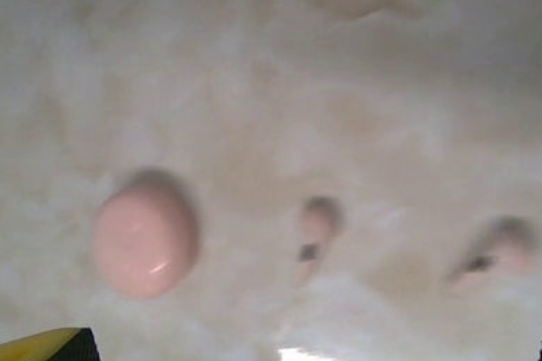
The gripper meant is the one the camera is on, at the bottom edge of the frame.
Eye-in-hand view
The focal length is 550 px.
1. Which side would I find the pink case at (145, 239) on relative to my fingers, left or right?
Left.
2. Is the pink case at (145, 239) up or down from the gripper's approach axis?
Down.
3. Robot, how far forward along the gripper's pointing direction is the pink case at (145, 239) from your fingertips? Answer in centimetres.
Approx. 12.6 cm.
